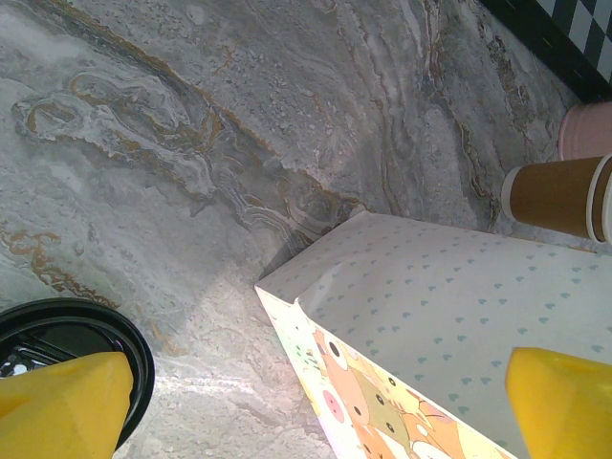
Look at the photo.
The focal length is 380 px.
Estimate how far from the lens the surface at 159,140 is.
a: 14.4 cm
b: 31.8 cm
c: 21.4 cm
c
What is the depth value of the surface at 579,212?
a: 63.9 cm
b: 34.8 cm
b
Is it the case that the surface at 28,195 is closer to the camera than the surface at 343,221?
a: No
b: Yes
b
